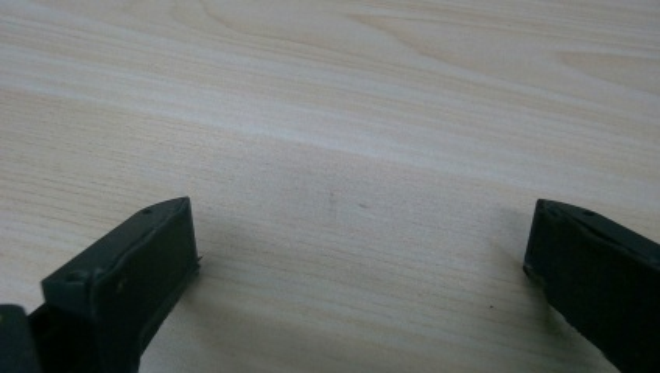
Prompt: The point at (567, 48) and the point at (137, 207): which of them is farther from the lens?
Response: The point at (567, 48) sits farther back.

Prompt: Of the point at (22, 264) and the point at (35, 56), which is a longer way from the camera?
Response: It's the point at (35, 56).

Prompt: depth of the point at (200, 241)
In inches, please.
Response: Depth: 4.3 inches.

